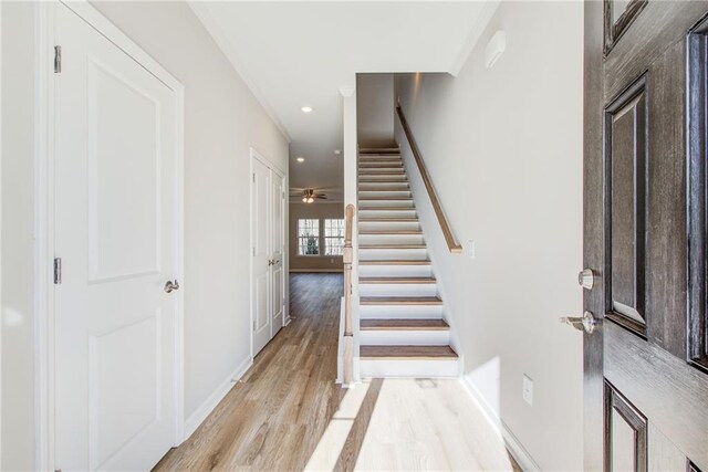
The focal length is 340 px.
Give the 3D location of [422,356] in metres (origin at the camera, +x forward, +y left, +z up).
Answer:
(2.73, -0.55, -0.98)

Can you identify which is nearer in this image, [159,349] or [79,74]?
[79,74]

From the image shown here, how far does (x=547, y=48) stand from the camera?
4.69ft

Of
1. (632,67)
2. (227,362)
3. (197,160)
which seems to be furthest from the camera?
(227,362)

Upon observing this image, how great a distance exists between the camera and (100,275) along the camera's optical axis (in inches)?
52.2

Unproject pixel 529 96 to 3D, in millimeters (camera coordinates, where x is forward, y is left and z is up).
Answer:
(1580, -823, 654)

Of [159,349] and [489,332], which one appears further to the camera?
[489,332]

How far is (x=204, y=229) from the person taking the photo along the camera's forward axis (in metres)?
2.17

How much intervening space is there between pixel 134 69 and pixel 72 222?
0.75 meters

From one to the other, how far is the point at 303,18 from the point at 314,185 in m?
6.82

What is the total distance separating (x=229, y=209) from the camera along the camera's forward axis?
2604 millimetres

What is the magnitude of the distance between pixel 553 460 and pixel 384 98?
6.82 m

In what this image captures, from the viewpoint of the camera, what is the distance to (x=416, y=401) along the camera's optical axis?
7.66 ft

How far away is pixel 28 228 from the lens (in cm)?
106

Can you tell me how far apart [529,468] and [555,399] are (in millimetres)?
475

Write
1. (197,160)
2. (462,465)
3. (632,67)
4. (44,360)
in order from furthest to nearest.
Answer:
(197,160) → (462,465) → (44,360) → (632,67)

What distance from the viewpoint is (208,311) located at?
7.29 feet

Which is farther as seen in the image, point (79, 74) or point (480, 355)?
point (480, 355)

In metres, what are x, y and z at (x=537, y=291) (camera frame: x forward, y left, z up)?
(1.52, -0.83, -0.25)

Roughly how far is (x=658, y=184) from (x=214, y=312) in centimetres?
236

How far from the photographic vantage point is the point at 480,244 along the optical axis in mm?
2229

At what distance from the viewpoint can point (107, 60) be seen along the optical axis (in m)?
1.35

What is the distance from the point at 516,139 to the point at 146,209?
6.06 feet
